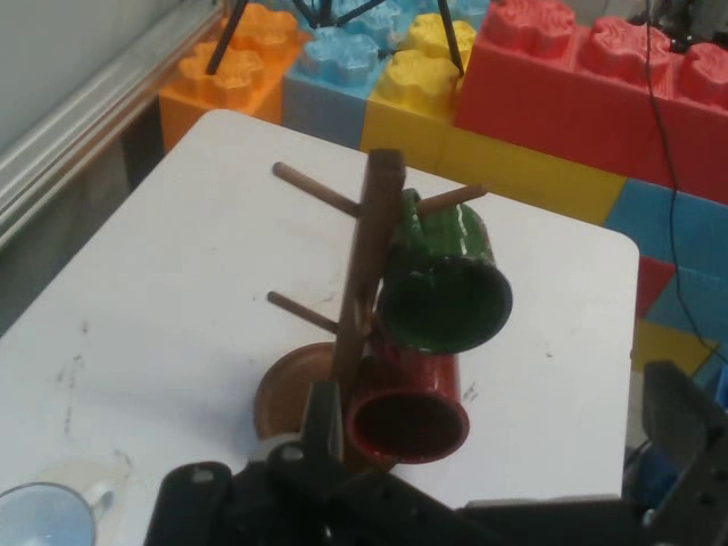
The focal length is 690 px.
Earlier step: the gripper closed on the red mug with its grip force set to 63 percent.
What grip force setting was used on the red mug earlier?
The grip force was set to 63 percent.

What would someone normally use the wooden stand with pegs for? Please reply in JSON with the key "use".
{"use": "hanging mugs"}

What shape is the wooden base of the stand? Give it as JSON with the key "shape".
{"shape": "round"}

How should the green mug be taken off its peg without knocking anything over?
Grip it gently but firmly and slide its handle outward along the peg while keeping the stand steady.

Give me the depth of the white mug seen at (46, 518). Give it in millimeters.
504

